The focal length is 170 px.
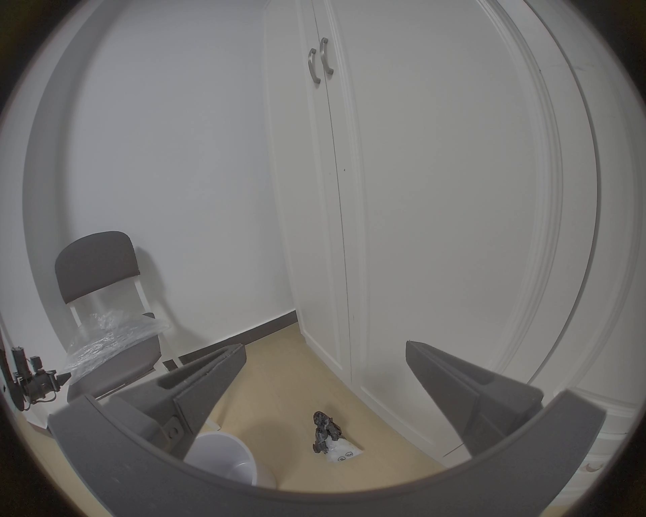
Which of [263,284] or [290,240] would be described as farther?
[263,284]

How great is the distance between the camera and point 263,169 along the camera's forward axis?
79.0cm

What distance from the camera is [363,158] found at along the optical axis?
27.2 centimetres

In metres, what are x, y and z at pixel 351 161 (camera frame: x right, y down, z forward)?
(0.051, -0.182, 0.296)

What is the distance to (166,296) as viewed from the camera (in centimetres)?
63.8

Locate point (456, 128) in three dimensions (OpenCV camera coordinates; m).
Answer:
(0.157, -0.155, 0.142)

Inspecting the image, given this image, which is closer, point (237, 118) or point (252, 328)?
point (237, 118)

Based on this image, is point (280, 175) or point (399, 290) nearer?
point (399, 290)

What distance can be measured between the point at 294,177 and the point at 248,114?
586mm

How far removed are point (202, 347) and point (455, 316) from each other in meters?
1.102

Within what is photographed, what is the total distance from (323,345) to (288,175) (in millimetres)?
654

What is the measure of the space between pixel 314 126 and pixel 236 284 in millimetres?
791

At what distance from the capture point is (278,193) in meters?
0.612

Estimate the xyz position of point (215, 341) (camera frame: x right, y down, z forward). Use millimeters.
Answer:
(-603, 451, 815)

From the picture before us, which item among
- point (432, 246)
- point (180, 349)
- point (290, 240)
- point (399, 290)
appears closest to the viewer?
point (432, 246)

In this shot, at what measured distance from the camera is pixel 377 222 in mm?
293

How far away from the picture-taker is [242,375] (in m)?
0.713

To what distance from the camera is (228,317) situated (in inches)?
33.17

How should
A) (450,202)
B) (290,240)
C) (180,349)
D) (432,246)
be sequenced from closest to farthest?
(450,202)
(432,246)
(290,240)
(180,349)

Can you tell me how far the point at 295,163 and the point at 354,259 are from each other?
0.323 meters

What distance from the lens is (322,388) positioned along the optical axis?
2.112 feet

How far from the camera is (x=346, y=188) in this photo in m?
0.330

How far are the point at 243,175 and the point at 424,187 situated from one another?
0.811 m
